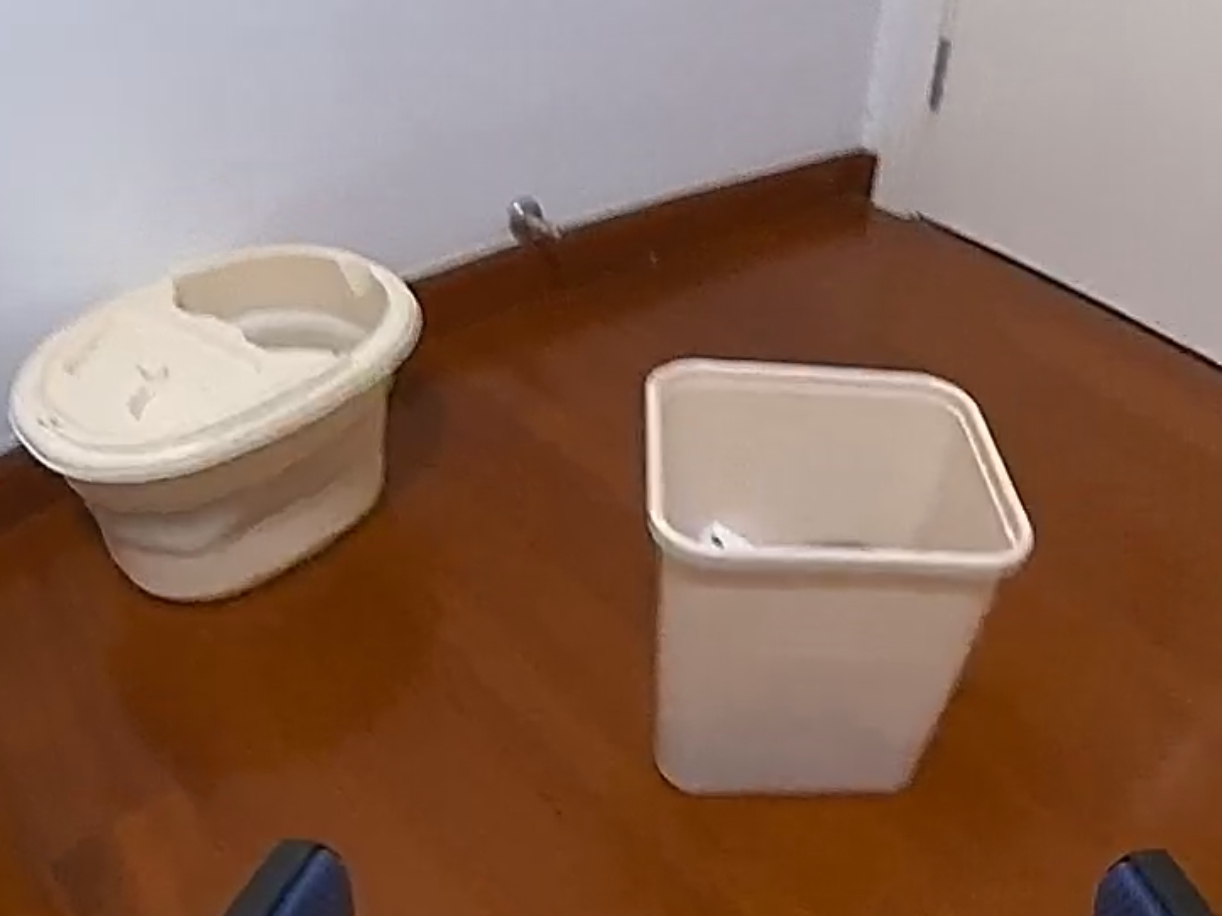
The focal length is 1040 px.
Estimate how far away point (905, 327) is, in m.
1.378
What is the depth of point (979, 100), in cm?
147.0
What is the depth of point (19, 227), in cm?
79.7
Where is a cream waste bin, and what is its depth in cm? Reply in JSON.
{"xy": [825, 575], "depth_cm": 62.2}
